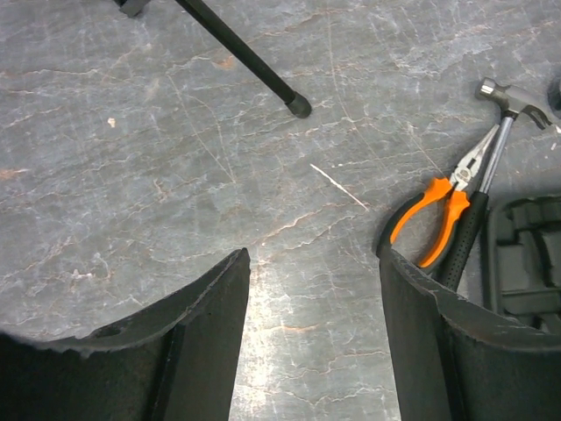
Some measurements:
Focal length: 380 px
**Pixel (9, 201) — depth?
(1) 68.1 centimetres
(2) 39.1 centimetres**
2

**How far does the camera sit from pixel (392, 124)?
(1) 35.6 centimetres
(2) 149.9 centimetres
(3) 73.0 centimetres**
1

**Which is further off, pixel (263, 65) or pixel (46, 226)?
(1) pixel (46, 226)
(2) pixel (263, 65)**
1

**Estimate, in the real 3D scene, the distance from pixel (46, 226) to pixel (9, 201).
(1) 4.5 centimetres
(2) 18.3 centimetres
(3) 9.1 centimetres
(4) 2.3 centimetres**
1

**How far apart, point to point, are pixel (255, 313) and pixel (268, 396)?
(1) 3.8 centimetres
(2) 7.4 centimetres
(3) 2.0 centimetres
(4) 14.2 centimetres**
2

